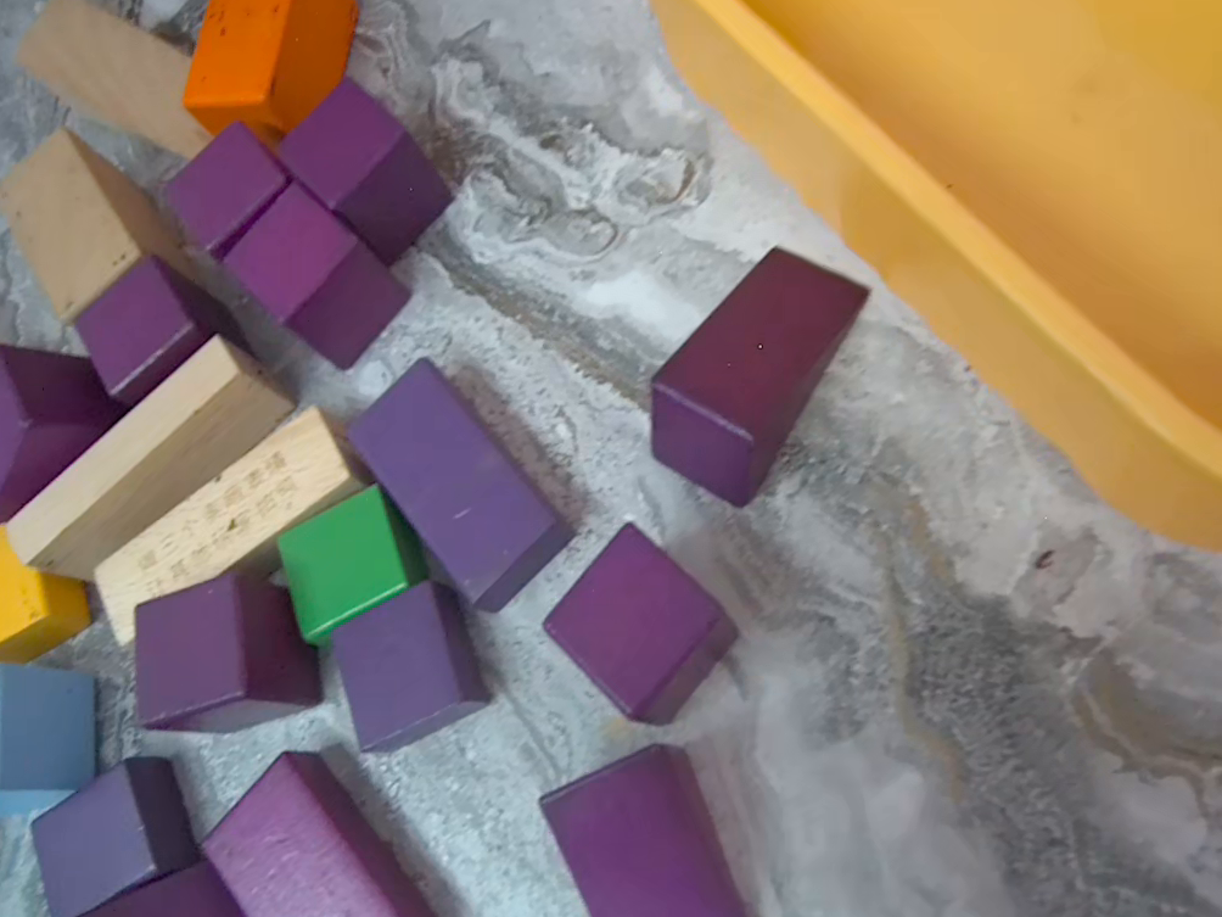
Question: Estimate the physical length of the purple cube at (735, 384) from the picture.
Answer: Approximately 6cm

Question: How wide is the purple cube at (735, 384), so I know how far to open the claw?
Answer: Approximately 3cm

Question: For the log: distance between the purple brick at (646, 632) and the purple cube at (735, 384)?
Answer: Approximately 6cm

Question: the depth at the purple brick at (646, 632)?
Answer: Approximately 18cm

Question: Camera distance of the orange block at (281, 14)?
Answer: Approximately 24cm

